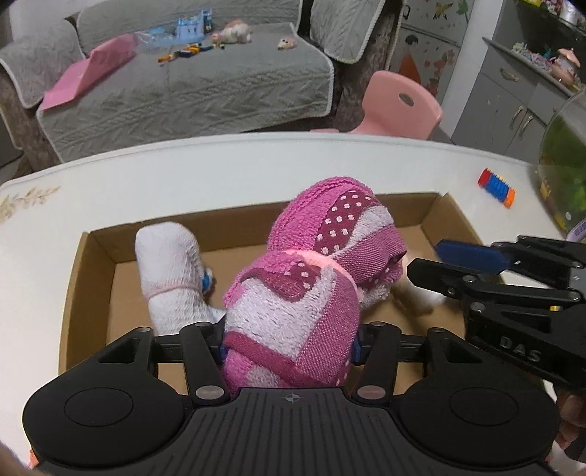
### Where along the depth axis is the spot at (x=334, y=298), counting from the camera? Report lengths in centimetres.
10.3 cm.

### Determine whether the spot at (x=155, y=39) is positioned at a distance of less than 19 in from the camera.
No.

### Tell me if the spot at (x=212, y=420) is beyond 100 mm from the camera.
No.

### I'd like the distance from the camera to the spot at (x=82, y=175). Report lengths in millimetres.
280 mm.

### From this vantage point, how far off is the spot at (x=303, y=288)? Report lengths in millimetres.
104 mm.

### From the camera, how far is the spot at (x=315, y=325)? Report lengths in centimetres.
9.7 cm.

